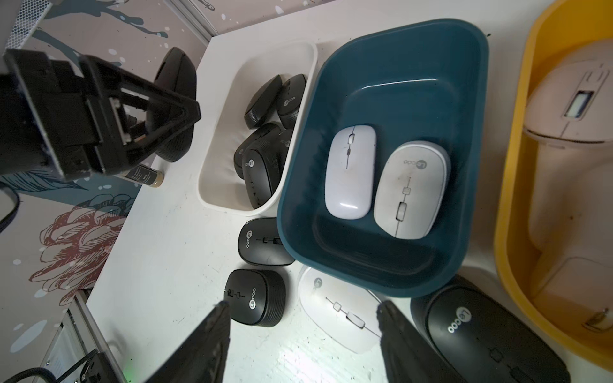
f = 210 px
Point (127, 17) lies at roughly 51.0 centimetres from the camera.
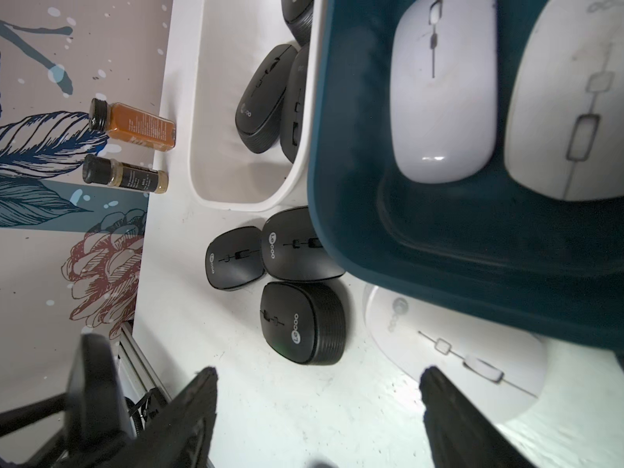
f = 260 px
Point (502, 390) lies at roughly 12.4 centimetres from the camera.
